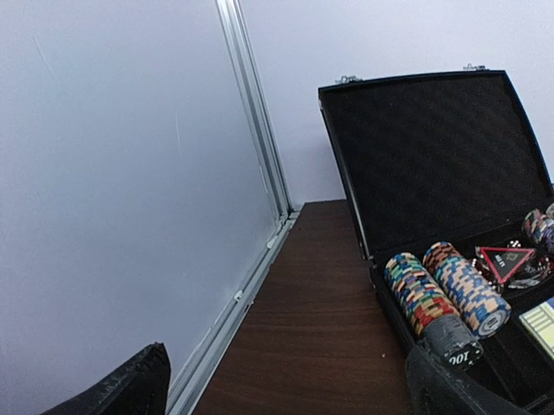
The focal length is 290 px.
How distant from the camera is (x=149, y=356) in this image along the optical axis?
82mm

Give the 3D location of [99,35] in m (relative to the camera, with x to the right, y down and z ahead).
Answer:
(-0.187, -0.181, 0.212)

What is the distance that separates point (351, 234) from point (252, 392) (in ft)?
0.855

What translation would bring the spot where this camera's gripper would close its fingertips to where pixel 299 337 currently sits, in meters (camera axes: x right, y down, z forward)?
(0.013, 0.065, 0.171)

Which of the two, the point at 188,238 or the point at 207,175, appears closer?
the point at 188,238

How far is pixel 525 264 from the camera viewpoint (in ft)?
0.712

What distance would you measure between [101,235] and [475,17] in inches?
22.85

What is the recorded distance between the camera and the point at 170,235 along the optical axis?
306 millimetres

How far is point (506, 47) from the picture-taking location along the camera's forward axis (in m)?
0.321

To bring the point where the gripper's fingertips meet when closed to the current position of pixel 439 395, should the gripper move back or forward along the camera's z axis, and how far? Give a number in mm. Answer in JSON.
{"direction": "back", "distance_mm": 26}

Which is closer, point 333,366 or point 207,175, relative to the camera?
point 333,366

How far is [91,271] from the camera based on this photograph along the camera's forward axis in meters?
0.209

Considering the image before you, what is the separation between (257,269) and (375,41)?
407 millimetres

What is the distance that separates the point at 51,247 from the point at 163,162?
16.0 centimetres

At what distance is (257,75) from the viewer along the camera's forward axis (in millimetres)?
484

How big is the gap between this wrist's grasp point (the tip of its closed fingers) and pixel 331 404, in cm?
14.0

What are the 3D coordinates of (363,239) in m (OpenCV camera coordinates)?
(0.081, 0.024, 0.293)

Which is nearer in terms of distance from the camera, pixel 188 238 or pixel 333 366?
pixel 333 366

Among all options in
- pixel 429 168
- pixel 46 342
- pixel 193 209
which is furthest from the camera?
pixel 193 209

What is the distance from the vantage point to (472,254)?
26.3cm

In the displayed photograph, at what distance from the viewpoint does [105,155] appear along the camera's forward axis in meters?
0.232

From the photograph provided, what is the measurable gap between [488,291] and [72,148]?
36.6 cm

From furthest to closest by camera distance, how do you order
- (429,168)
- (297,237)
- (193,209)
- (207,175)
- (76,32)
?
(297,237) > (207,175) > (193,209) > (429,168) > (76,32)

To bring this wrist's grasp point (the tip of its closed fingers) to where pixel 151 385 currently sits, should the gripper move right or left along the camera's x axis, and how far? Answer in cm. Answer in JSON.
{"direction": "left", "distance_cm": 4.6}

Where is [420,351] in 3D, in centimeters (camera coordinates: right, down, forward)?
(4.6, 4.6, 8.4)

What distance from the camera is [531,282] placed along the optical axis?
0.208 meters

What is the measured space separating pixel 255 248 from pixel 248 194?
0.090 metres
